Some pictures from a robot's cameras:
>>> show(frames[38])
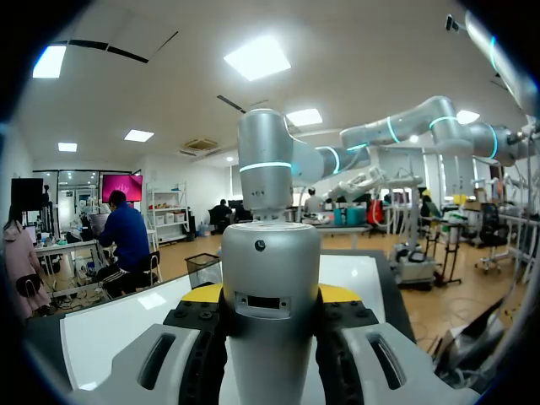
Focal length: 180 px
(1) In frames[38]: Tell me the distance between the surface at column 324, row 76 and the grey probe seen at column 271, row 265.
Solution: Approx. 2.63 m.
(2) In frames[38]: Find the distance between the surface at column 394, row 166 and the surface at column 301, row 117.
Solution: Approx. 3.07 m.
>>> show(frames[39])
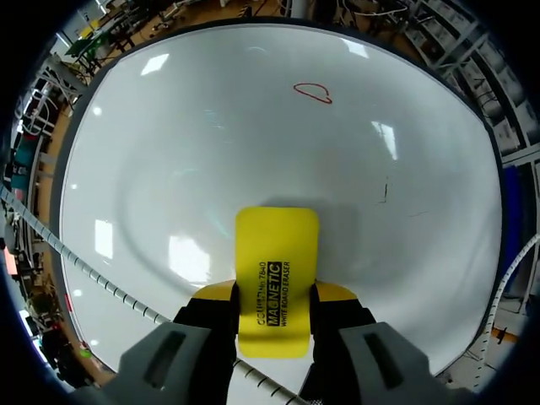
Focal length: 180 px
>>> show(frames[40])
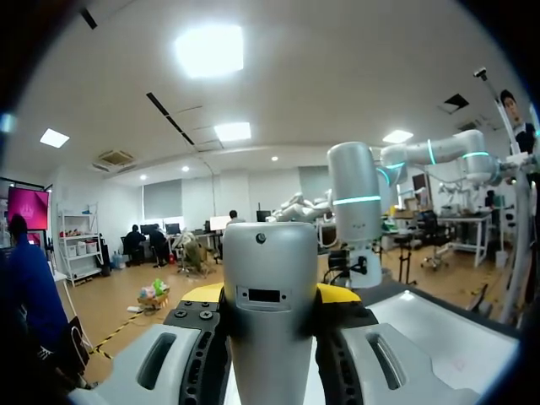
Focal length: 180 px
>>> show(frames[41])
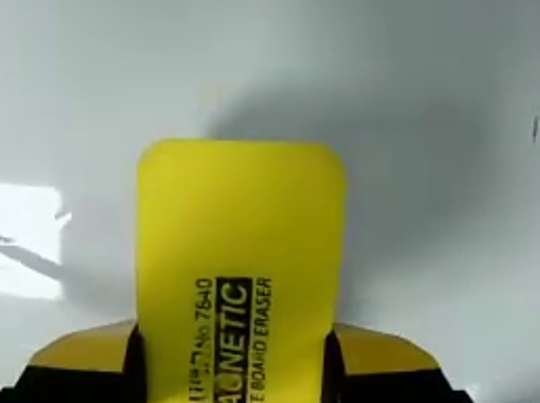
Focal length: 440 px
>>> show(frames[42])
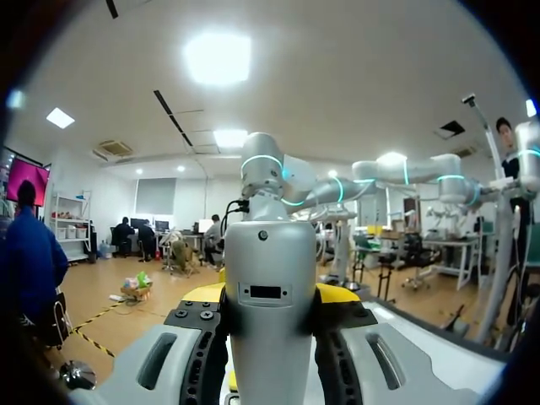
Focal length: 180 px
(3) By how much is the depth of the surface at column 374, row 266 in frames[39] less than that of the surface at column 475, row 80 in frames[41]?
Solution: 0.04 m.
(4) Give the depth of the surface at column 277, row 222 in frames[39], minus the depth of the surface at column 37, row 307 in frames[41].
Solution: -0.06 m.
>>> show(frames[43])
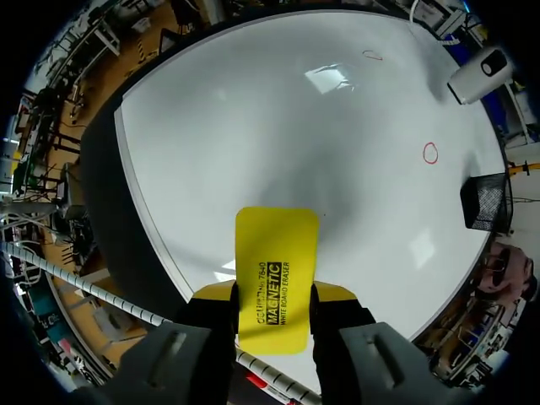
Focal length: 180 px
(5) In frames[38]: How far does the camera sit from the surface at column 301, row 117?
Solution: Approx. 3.12 m.
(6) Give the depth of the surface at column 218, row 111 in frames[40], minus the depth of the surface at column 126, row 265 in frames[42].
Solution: -0.67 m.
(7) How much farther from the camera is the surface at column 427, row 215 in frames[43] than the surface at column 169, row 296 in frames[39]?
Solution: 0.04 m.
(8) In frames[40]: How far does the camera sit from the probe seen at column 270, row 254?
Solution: Approx. 0.07 m.
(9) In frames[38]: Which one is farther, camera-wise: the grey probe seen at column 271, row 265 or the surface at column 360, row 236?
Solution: The surface at column 360, row 236.
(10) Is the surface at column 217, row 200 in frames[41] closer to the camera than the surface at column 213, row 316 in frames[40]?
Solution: No.
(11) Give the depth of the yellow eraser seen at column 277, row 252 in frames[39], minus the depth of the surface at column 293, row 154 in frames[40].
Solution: -4.17 m.
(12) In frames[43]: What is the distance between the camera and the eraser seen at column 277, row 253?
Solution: Approx. 0.09 m.
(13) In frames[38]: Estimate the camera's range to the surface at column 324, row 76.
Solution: Approx. 1.85 m.
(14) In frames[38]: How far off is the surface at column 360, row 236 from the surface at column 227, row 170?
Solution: Approx. 4.82 m.
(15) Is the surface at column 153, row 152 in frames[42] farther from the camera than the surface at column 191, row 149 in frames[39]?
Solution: Yes.
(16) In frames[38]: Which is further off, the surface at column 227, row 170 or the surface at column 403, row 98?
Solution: The surface at column 227, row 170.
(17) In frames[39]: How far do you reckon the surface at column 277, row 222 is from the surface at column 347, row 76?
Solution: Approx. 0.18 m.
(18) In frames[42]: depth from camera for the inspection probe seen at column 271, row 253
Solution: Approx. 0.08 m.
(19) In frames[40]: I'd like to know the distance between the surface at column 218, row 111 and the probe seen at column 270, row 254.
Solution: Approx. 2.71 m.
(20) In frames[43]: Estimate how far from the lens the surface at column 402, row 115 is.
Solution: Approx. 0.16 m.
